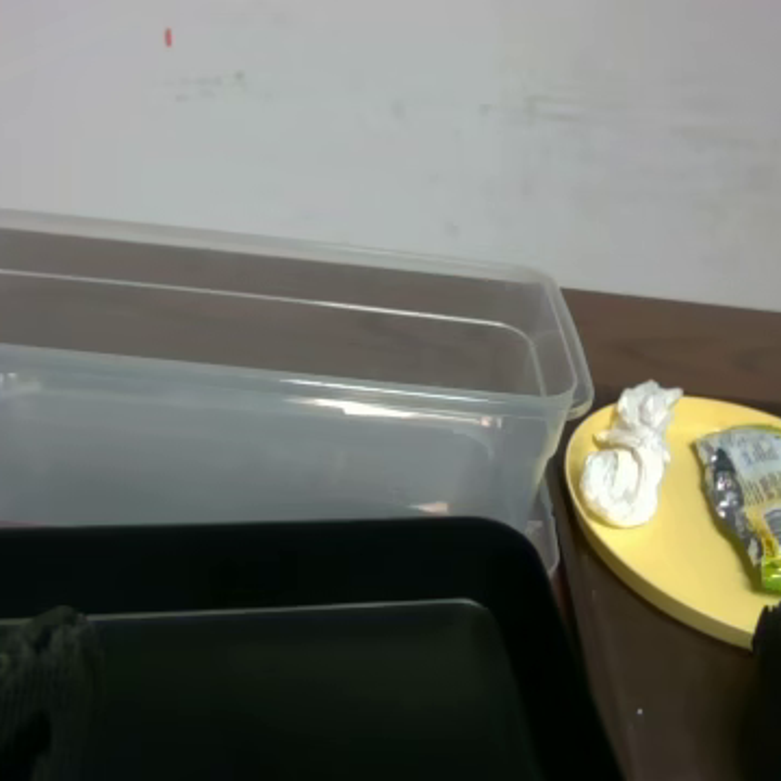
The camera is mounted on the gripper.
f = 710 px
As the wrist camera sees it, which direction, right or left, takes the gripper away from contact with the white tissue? left
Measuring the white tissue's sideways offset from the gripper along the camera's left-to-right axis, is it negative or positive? positive
